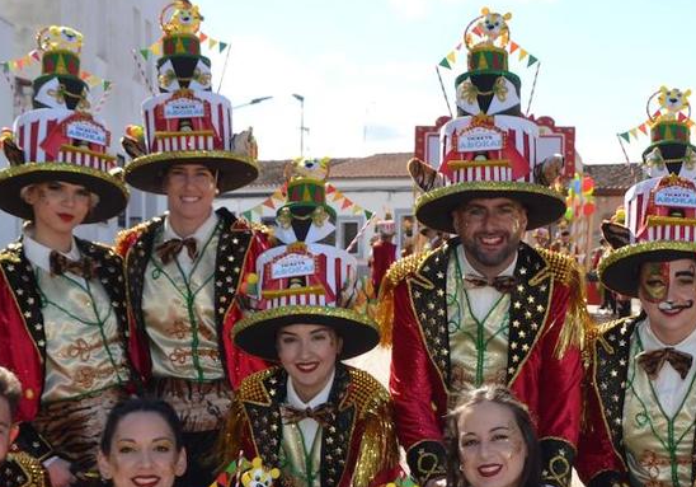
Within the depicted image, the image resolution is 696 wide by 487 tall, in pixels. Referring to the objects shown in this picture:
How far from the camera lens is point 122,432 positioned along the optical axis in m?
3.51

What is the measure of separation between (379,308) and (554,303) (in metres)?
0.64

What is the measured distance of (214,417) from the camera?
4298 millimetres

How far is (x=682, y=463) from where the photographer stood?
11.9 ft

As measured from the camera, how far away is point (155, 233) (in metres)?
4.50

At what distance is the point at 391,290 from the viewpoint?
4.22 meters

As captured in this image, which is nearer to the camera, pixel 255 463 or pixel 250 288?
pixel 255 463

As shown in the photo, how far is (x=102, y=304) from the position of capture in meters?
4.31

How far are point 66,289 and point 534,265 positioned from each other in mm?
1634

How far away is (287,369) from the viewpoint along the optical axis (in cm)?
396

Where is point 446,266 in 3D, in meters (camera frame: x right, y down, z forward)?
(0.34, 0.08, 4.13)

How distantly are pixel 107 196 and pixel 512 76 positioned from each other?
1570 mm

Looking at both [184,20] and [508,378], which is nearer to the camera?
[508,378]

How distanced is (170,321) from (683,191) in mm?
1852

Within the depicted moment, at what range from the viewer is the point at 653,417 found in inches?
145

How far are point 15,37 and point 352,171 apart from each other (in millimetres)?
31658

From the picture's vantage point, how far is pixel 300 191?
13.3ft

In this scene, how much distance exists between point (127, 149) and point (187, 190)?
0.38 metres

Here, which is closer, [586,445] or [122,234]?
[586,445]

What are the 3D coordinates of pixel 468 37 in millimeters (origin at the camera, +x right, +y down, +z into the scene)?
(433, -734, 4333)

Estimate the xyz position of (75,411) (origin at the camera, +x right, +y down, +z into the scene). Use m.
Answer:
(-0.94, 0.59, 4.23)
